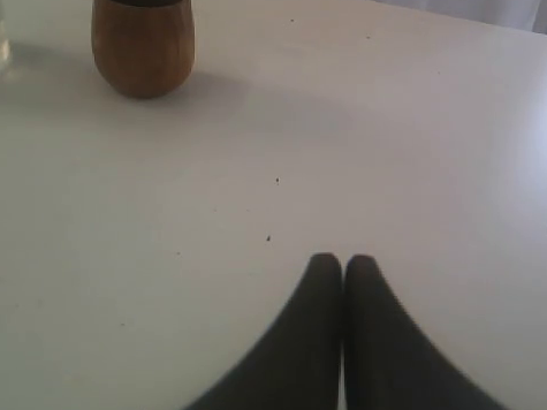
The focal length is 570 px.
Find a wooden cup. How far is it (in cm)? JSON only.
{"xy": [144, 35], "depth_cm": 40.6}
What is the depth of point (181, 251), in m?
0.33
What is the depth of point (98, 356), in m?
0.27
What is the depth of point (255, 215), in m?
0.36
